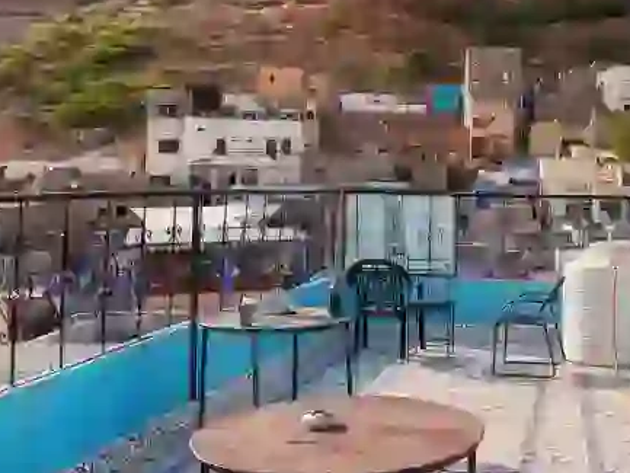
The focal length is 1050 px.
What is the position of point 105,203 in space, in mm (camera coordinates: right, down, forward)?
(-723, -123, 3976)

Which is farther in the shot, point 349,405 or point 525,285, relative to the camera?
point 525,285

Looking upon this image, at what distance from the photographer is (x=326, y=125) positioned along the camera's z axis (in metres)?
38.0

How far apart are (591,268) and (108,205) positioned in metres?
2.15

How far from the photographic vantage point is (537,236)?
7667mm

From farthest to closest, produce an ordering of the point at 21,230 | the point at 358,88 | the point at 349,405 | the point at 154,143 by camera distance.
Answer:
the point at 358,88 → the point at 154,143 → the point at 21,230 → the point at 349,405

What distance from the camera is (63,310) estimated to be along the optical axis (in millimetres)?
3667

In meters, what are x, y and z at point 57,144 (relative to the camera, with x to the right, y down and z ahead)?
(-8.99, -3.34, 40.35)

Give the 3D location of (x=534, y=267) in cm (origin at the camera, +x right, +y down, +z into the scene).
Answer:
(162, 23, 763)

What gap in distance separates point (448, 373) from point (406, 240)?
5.00ft

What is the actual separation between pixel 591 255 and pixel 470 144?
3278 cm

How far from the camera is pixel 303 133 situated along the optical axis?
35.7 meters

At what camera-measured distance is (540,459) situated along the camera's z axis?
131 inches

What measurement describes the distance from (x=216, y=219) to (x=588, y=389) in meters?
3.08

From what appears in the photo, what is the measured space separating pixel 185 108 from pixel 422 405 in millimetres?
36026

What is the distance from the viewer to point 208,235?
610 centimetres

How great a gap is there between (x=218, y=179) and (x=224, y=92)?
1108cm

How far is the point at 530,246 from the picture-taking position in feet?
26.8

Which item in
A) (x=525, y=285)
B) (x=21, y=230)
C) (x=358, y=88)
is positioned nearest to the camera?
(x=21, y=230)

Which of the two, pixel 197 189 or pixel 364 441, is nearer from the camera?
pixel 364 441

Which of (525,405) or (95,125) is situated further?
(95,125)

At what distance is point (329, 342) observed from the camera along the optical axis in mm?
5649

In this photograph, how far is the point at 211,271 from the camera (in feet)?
15.7
